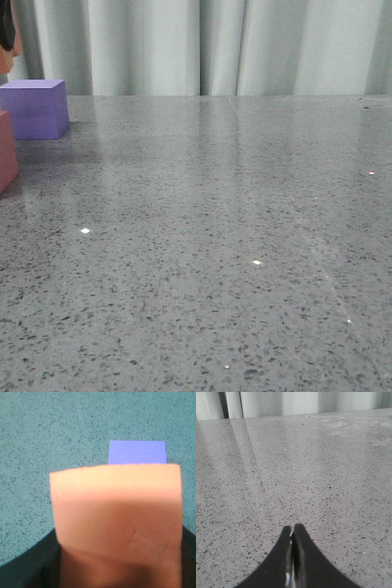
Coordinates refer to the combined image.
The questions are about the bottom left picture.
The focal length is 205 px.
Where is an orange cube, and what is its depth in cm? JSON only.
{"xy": [116, 525], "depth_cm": 8.5}
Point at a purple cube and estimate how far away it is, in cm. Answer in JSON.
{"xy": [138, 452], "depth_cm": 21.9}
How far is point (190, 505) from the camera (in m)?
0.251
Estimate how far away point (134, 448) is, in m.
0.221
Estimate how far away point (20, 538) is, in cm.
23.6
